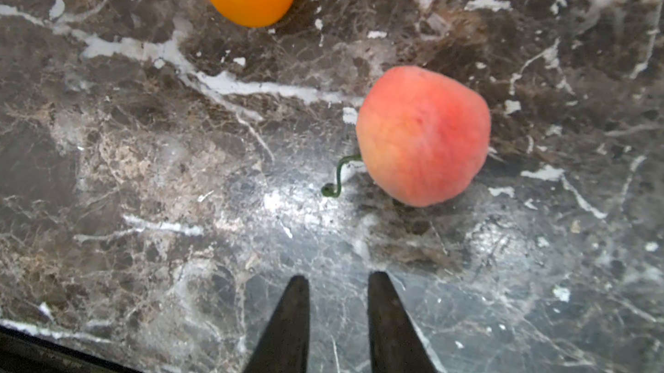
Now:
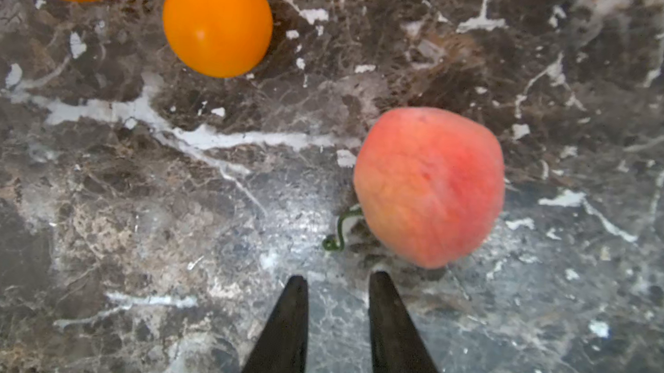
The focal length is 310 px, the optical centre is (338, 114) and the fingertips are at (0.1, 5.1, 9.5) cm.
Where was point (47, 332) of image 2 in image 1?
[67, 245]
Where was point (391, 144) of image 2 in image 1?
[391, 92]
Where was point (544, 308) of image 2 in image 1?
[514, 269]
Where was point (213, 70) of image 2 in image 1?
[242, 20]
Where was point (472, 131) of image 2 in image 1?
[465, 92]
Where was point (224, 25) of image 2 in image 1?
out of view
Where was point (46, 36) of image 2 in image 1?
out of view
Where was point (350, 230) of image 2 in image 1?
[348, 180]
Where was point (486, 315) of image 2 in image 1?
[461, 270]
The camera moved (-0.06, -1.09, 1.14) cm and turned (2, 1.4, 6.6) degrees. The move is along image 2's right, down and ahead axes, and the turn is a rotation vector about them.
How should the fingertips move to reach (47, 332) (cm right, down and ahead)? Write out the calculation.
Same point in image 1: (67, 245)
Lens distortion: small, but non-square pixels can throw off triangulation
Estimated depth ≈ 15.5 cm
Right of the camera ≈ -14.7 cm
Down from the camera ≈ 10.2 cm
Offset = (right, down, depth) - fingertips = (-14.7, 10.2, 15.5) - (0.1, 5.1, 9.5) = (-14.8, 5.1, 6.0) cm
Would the fingertips close on that exact spot? no
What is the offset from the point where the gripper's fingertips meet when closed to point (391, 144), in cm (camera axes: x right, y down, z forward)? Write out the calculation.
Same point in image 1: (391, 92)
Lens distortion: small, but non-square pixels can throw off triangulation
Estimated depth ≈ 7.6 cm
Right of the camera = (x - centre x) * depth / focal length = (391 - 338) * 7.6 / 310 = 1.3 cm
Down from the camera = (y - centre y) * depth / focal length = (144 - 114) * 7.6 / 310 = 0.7 cm
Offset = (right, down, depth) - fingertips = (1.3, 0.7, 7.6) - (0.1, 5.1, 9.5) = (1.2, -4.4, -1.9) cm
Would the fingertips close on that exact spot? no
